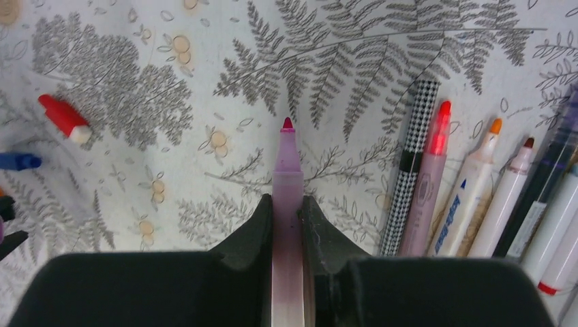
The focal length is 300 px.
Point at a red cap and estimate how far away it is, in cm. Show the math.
Location: (63, 115)
Edge pixels: (52, 122), (69, 105)
Size in the image = √((69 - 52)² + (122 - 105)²) = 24 px
Actual size ≈ 1.6 cm
Depth = focal length · actual size / size in the image = 300 · 1.6 / 24 = 20.0 cm
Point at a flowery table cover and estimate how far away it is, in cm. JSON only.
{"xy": [185, 74], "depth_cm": 17.8}
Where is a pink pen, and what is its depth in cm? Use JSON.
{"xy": [292, 311], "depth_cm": 12.5}
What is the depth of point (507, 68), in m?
0.134
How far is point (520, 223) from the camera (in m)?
0.142
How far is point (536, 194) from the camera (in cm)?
13.8
